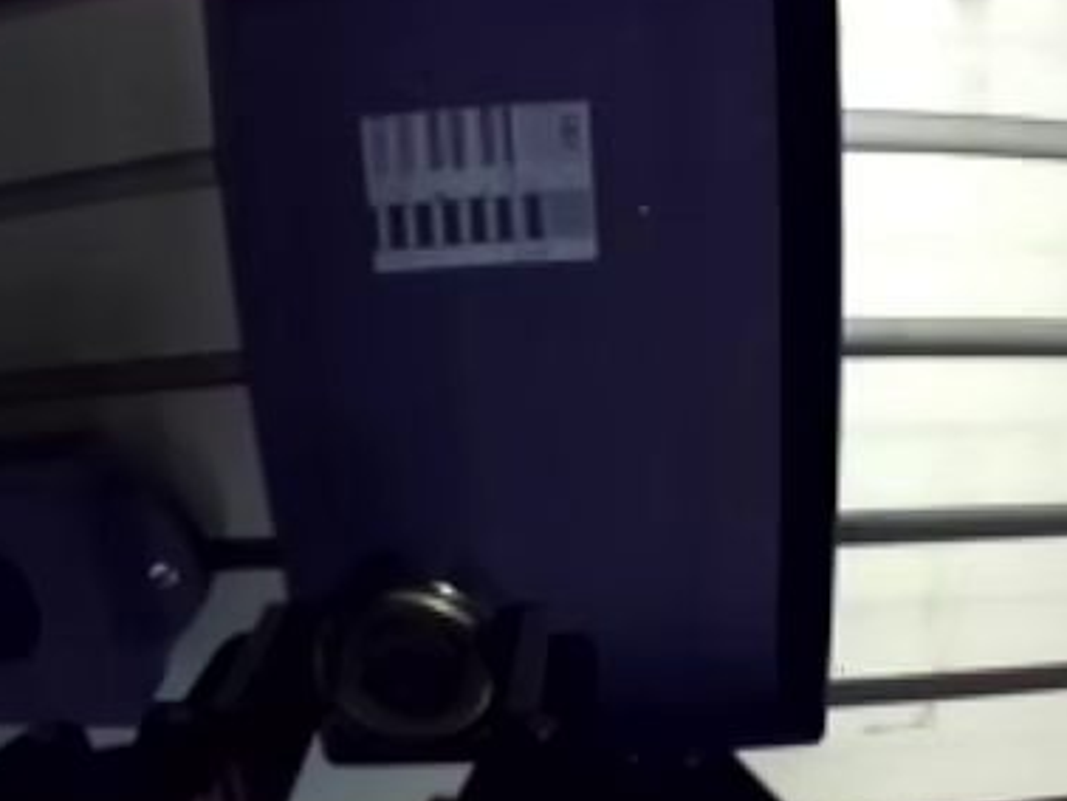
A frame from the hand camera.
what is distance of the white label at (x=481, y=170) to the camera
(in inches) Maybe 8.9 in.
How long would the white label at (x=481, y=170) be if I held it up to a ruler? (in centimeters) Around 4.9 cm, longest side.
